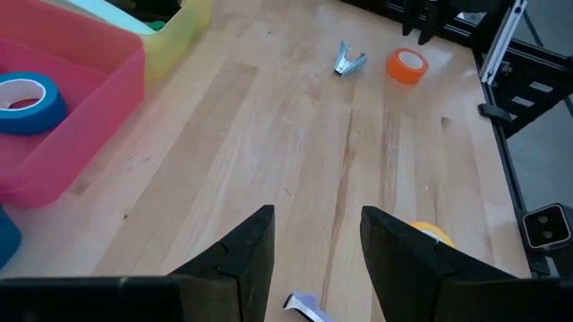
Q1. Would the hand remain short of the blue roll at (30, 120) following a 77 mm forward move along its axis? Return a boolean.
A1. true

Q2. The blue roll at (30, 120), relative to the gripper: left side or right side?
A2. left

